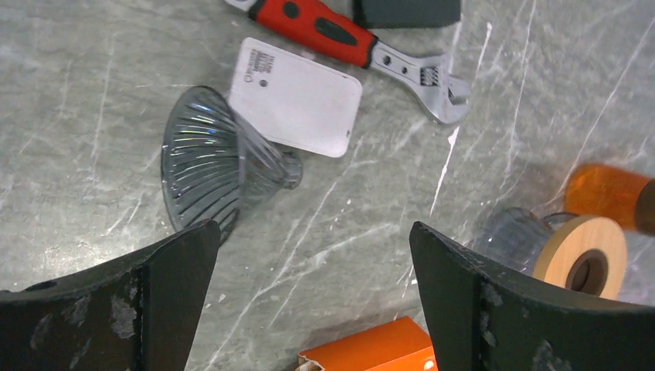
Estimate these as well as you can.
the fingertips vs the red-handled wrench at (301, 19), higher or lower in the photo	lower
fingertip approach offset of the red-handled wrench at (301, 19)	0.19 meters
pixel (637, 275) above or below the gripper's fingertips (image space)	below
